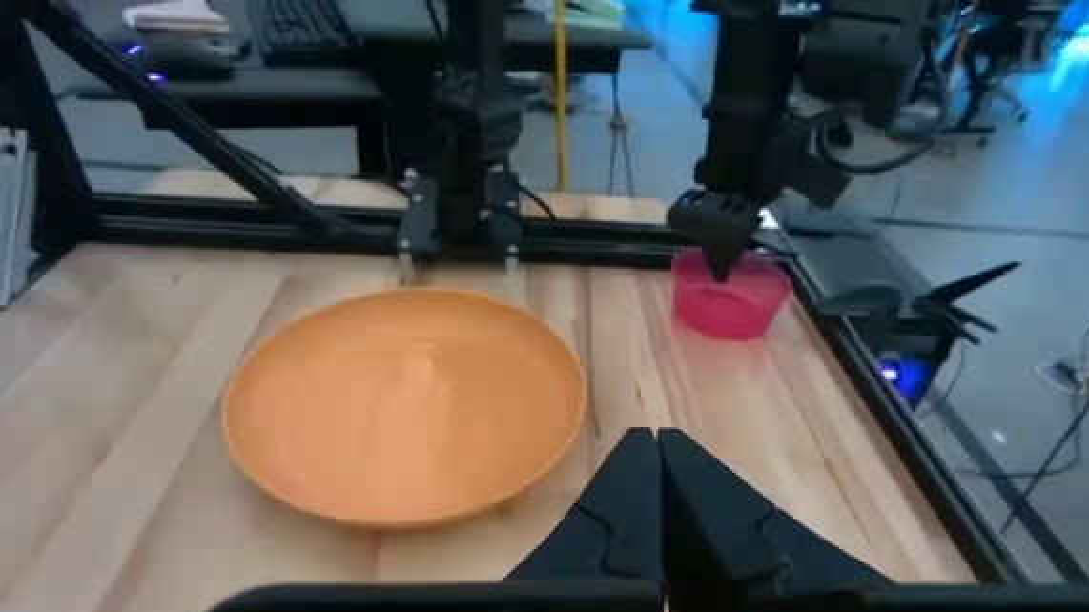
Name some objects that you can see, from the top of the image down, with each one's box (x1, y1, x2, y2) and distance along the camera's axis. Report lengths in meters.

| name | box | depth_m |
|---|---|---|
| black computer mouse | [128, 38, 235, 82] | 0.811 |
| orange plate | [223, 288, 586, 528] | 0.468 |

